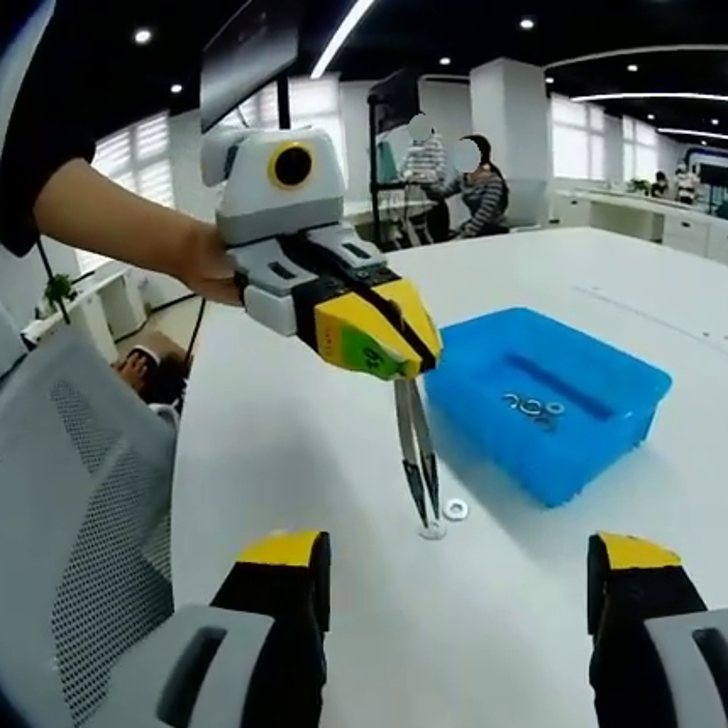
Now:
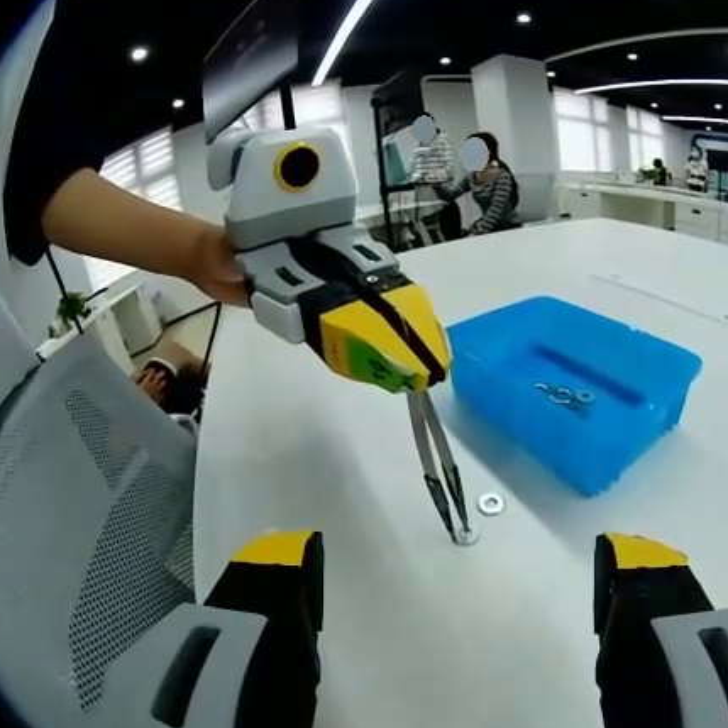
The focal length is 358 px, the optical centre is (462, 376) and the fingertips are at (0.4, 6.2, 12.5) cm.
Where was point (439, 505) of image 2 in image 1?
[415, 492]
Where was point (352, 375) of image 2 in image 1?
[345, 364]
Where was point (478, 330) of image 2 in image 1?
[454, 338]
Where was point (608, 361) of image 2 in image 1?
[580, 375]
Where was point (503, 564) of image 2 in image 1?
[470, 567]
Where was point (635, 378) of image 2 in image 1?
[606, 393]
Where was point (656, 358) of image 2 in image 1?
[626, 374]
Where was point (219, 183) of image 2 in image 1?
[212, 179]
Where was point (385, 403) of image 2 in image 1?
[363, 403]
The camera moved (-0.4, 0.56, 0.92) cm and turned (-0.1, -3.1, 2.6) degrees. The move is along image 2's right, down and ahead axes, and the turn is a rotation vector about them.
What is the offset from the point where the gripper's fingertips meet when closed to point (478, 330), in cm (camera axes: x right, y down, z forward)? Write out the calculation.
In image 1: (454, 338)
Lens distortion: small
Corrected for the turn = (454, 338) rotated by (0.1, 3.1, -2.6) degrees = (472, 337)
Shift in y = 337 - 330 = 7 px, too small to triangulate
Depth by eye ≈ 29.5 cm
Right of the camera = (x - centre x) × depth / focal length = (478 - 462) × 29.5 / 358 = 1.3 cm
Down from the camera = (y - centre y) × depth / focal length = (330 - 376) × 29.5 / 358 = -3.8 cm
From the fingertips = (right, down, depth) - fingertips = (1.3, -3.8, 29.5) - (0.4, 6.2, 12.5) = (0.9, -10.0, 17.0) cm
If I closed now, would that point be between the fingertips? no
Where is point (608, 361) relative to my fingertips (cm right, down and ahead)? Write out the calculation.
In image 1: (580, 375)
Lens distortion: small
Corrected for the turn = (580, 375) rotated by (0.1, 3.1, -2.6) degrees = (602, 368)
Shift in y = 368 - 361 = 7 px, too small to triangulate
Depth by eye ≈ 27.9 cm
Right of the camera ≈ 12.1 cm
Down from the camera ≈ -1.2 cm
From the fingertips = (right, down, depth) - fingertips = (12.1, -1.2, 27.9) - (0.4, 6.2, 12.5) = (11.7, -7.4, 15.4) cm
If I closed now, would that point be between the fingertips? no
